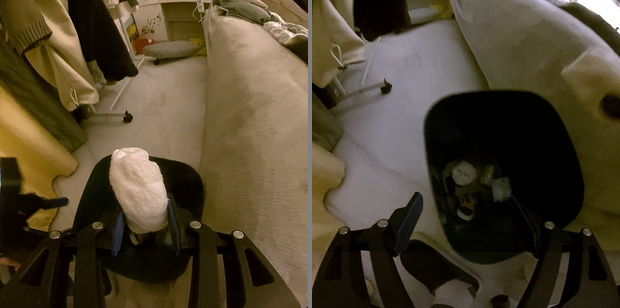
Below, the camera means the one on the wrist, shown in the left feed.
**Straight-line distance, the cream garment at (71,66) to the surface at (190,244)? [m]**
0.463

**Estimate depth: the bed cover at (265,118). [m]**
0.116

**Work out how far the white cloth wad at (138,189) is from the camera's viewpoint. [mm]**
97

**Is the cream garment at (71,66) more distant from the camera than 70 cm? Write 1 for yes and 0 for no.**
0

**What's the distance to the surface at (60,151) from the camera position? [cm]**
50.9

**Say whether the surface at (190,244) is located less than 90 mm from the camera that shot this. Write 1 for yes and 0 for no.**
1

